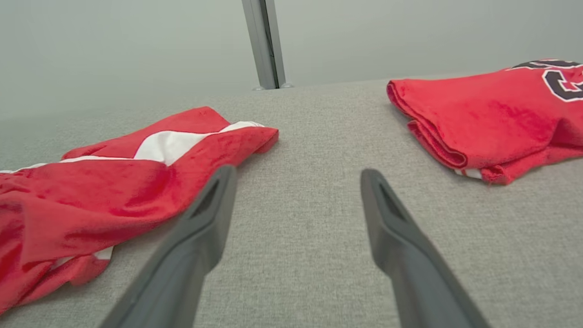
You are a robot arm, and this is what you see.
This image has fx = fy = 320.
How far does pixel (170, 17) lie from the point of view of this shot? Use centimetres. No need to be exact. Number only. 69
Tell me which of pixel (268, 51) and pixel (478, 144) sits nearer to the lens. pixel (478, 144)
How far off is pixel (402, 39) from whoever took this picture? Use centimetres. No need to be exact. Number only. 67
